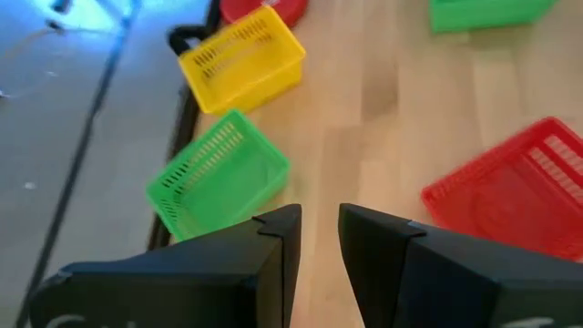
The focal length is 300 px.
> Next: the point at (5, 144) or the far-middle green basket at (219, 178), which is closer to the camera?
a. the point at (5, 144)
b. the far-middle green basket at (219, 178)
b
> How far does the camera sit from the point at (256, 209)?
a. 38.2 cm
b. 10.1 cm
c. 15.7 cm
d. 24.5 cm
a
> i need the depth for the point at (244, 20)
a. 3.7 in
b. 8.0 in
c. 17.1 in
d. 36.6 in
c
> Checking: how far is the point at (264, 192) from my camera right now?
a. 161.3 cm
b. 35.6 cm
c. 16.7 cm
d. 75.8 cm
b
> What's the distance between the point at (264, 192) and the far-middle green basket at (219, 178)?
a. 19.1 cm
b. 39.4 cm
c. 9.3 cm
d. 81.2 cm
c
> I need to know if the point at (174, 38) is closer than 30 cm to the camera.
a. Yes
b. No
b
